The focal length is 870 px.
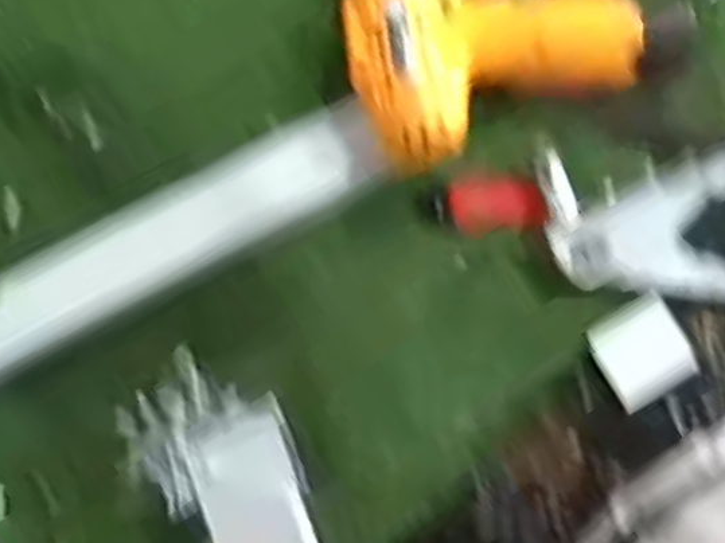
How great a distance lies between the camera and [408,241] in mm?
532

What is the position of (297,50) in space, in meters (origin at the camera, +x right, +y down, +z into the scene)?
(-0.040, -0.142, 0.563)

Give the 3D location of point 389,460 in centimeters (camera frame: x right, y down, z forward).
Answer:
(1.8, 11.3, 52.8)

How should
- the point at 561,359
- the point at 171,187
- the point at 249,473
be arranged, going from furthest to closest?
the point at 171,187 > the point at 561,359 > the point at 249,473

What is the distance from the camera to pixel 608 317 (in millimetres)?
507

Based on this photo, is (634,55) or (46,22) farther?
(46,22)

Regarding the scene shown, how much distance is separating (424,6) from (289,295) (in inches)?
7.49

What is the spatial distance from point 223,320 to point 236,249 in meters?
0.044

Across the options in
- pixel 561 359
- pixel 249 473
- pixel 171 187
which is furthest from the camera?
pixel 171 187

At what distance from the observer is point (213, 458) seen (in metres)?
0.461

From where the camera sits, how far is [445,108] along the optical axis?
19.10 inches

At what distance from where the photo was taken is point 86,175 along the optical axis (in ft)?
1.903

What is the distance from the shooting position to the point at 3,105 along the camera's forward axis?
597 millimetres

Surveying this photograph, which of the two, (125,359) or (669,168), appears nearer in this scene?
(669,168)

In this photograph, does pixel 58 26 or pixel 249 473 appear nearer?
pixel 249 473

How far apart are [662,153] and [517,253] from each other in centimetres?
10.6

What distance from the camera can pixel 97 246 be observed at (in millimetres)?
565

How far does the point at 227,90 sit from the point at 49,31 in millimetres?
129

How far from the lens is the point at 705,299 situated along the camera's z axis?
0.490m

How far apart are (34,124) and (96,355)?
15.9 cm

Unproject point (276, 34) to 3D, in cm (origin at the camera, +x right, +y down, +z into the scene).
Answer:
(-5.4, -15.4, 57.0)

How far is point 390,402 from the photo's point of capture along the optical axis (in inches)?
20.90

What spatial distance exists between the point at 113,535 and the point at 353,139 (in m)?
0.275
